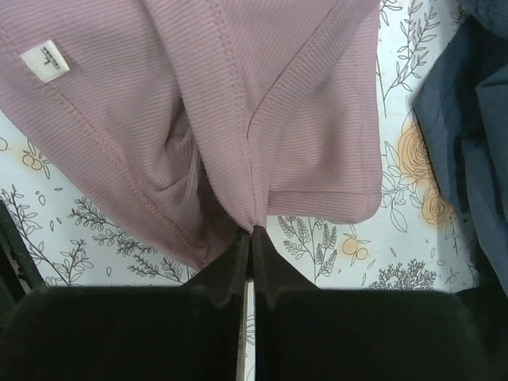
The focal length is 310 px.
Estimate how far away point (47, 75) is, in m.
0.119
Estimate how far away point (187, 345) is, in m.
0.031
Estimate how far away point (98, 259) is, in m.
0.169
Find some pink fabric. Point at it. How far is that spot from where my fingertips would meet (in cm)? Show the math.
Where the fingertips would meet: at (251, 234), depth ≈ 14.9 cm
Pink fabric: at (242, 99), depth ≈ 12.5 cm
Forward = object depth - fingertip depth = 12.5 - 14.9 = -2.4 cm
Right of the fingertips ≈ -0.3 cm
Down from the fingertips ≈ -5.7 cm
Distance = √(forward² + right² + down²) = √((-2.4)² + (-0.3)² + (-5.7)²) = 6.2 cm
